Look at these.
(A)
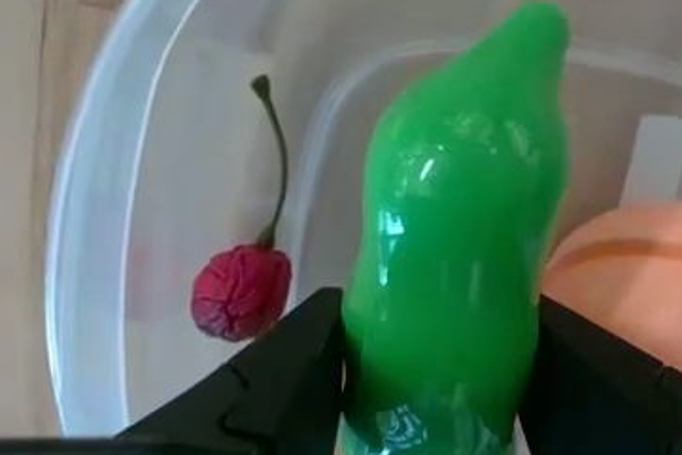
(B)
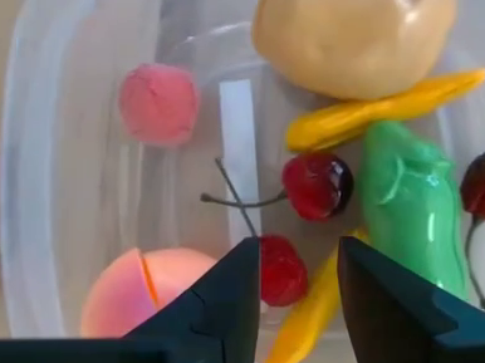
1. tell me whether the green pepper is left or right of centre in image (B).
right
